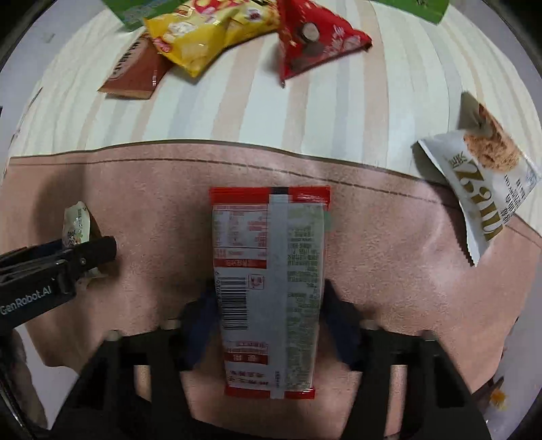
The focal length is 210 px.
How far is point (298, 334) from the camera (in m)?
0.090
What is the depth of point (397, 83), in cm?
10.0
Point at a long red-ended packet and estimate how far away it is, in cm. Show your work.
Position in the image: (271, 271)
Opposite edges: (215, 293), (322, 292)
Size in the image = sqrt((322 - 215)**2 + (293 - 292)**2) = 107 px
Physical size ~ 4.8 cm
Distance = focal length * physical size / size in the image = 210 * 4.8 / 107 = 9.4 cm
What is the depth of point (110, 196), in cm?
12.2
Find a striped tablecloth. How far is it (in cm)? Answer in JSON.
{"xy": [271, 112], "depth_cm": 11.1}
